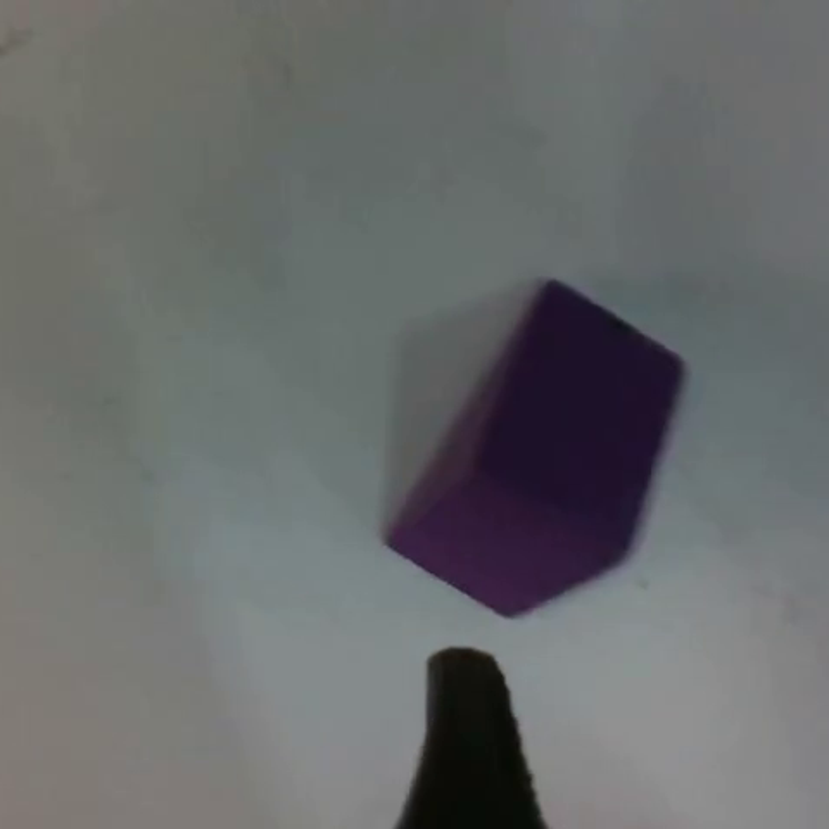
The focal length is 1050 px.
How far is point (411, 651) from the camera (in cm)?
20.4
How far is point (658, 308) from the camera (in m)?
0.184
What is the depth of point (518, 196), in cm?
18.2
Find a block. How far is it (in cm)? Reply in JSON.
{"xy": [536, 449], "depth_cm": 16.8}
